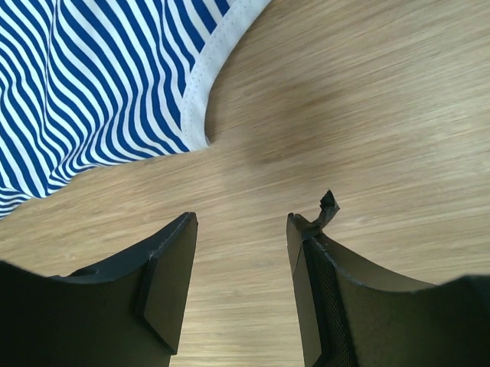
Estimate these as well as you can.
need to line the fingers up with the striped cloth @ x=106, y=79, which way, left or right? Left.
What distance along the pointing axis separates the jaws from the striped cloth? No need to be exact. 82 mm.
